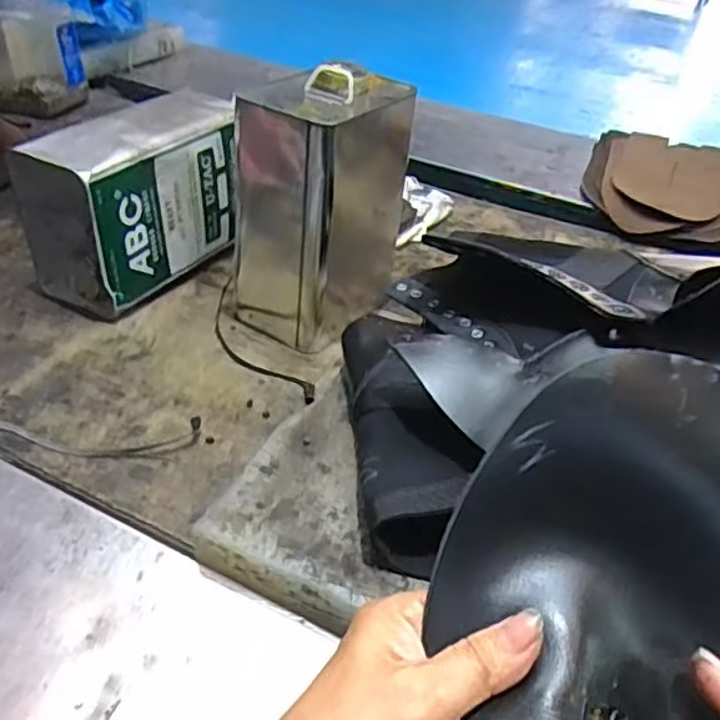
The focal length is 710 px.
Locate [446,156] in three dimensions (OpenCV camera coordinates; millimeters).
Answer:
(147, -346, 1212)

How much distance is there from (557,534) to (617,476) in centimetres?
3.1

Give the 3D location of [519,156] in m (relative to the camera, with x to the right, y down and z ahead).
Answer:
(0.257, -0.328, 1.146)

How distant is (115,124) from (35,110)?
47.3 cm

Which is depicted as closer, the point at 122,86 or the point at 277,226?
the point at 277,226

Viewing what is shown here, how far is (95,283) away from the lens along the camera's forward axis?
696 mm

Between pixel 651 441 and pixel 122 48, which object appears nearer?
pixel 651 441

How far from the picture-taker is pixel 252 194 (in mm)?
673

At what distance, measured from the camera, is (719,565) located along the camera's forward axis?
0.847 ft

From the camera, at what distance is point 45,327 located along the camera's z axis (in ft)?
2.28

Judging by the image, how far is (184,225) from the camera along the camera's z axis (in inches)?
29.06

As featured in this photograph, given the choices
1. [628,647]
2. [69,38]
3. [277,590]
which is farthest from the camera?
[69,38]

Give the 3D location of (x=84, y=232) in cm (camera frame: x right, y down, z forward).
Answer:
(-26.2, -12.1, 67.5)

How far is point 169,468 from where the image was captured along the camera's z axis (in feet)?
1.85

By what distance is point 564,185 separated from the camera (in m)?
1.06

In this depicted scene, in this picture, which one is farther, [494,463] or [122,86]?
[122,86]

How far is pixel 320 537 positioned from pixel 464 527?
22.8 centimetres

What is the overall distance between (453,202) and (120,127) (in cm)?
46.1

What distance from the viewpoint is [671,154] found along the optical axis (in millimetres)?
1087

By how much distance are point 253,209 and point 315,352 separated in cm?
15.1

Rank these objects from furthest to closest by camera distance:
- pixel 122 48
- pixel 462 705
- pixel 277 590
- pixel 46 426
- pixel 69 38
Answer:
pixel 122 48, pixel 69 38, pixel 46 426, pixel 277 590, pixel 462 705

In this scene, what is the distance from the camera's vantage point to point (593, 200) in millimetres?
1021

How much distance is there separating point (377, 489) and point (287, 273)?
0.33 m
